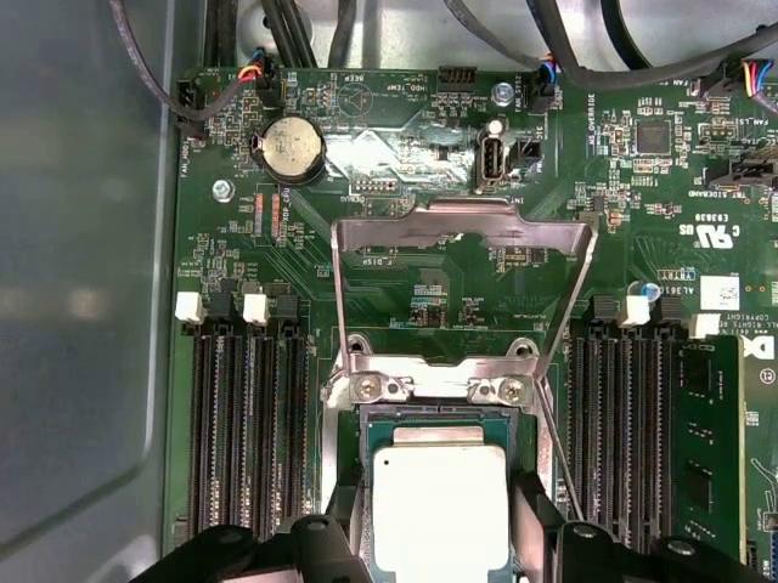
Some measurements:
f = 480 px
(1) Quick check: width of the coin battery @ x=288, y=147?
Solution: 2.3 centimetres
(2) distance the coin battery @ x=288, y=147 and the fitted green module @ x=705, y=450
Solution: 15.8 centimetres
